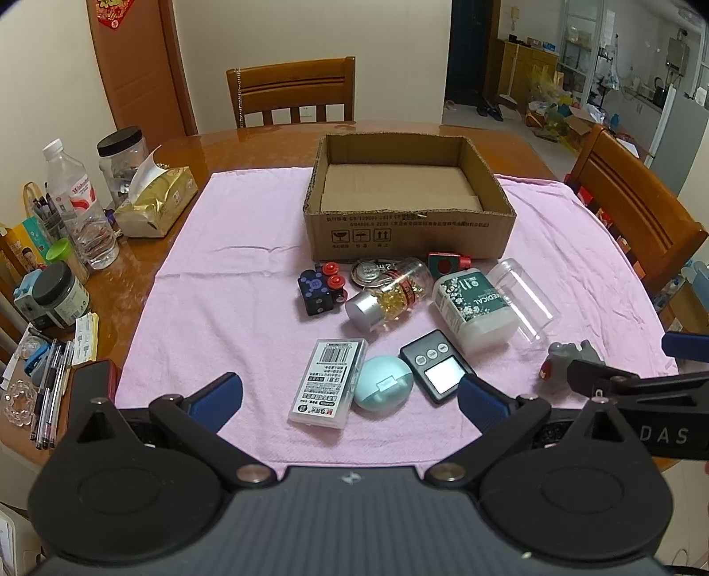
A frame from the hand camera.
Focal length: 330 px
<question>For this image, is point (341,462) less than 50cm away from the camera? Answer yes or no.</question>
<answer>Yes.</answer>
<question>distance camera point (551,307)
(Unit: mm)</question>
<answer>About 309mm.</answer>
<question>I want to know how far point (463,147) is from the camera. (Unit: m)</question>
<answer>0.513m.</answer>
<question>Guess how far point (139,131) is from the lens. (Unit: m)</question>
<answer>Close to 0.446m.</answer>
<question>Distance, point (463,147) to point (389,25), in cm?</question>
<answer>Best guess: 173.1cm.</answer>
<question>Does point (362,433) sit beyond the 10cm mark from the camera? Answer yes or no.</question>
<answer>Yes.</answer>
